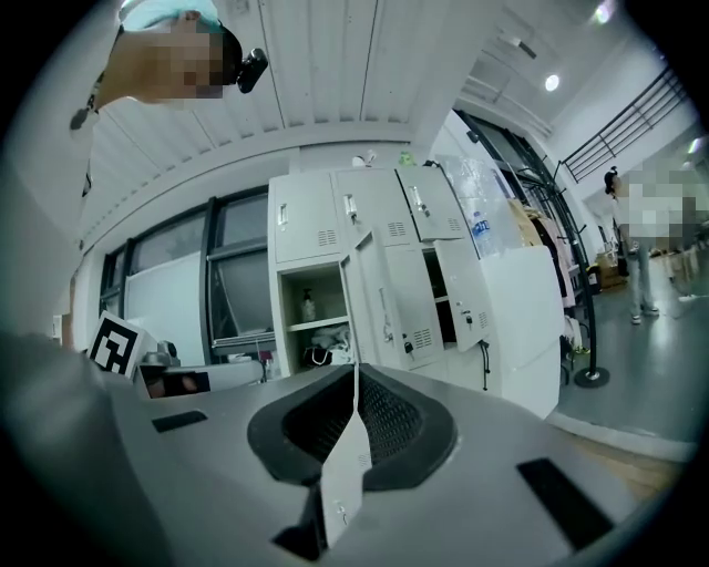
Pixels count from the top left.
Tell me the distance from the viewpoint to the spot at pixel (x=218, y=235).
Roughly 1390 mm from the viewpoint.
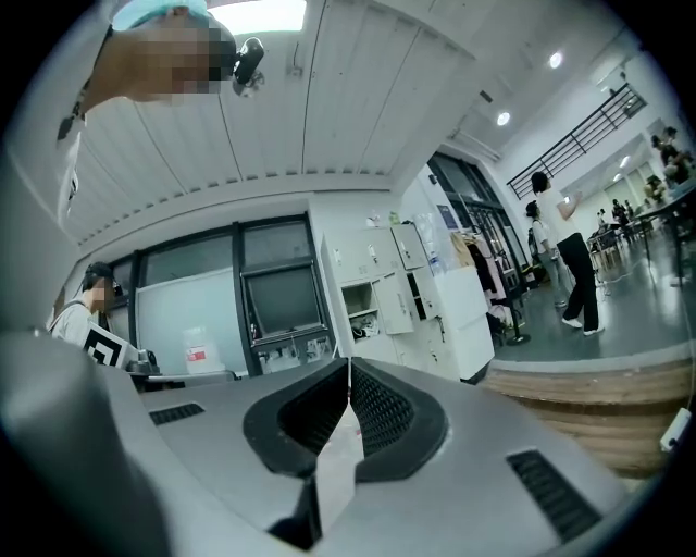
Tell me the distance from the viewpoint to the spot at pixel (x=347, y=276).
Roughly 1216 mm from the viewpoint.
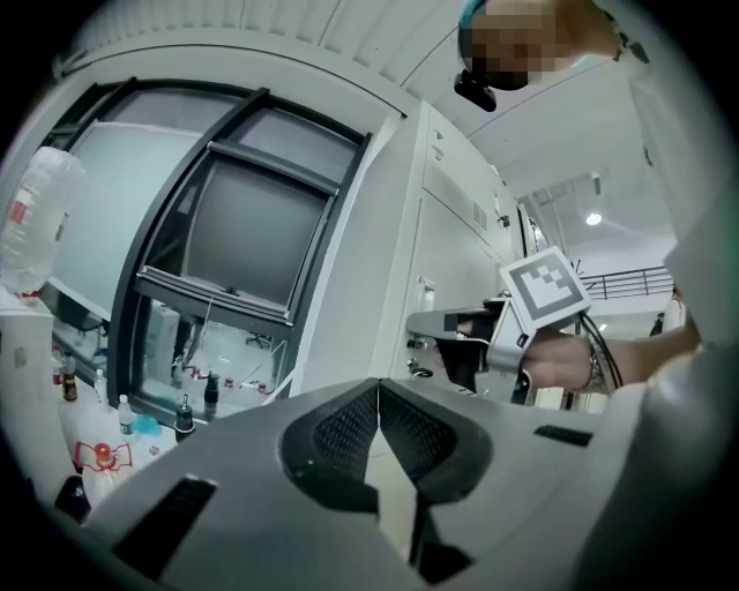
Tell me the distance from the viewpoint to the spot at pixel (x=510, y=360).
Roughly 107 mm from the viewpoint.
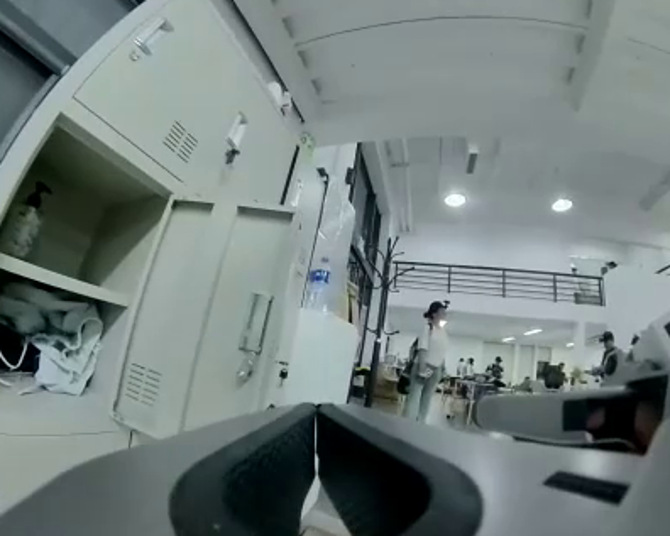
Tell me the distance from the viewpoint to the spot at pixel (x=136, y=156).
Roughly 336 mm from the viewpoint.
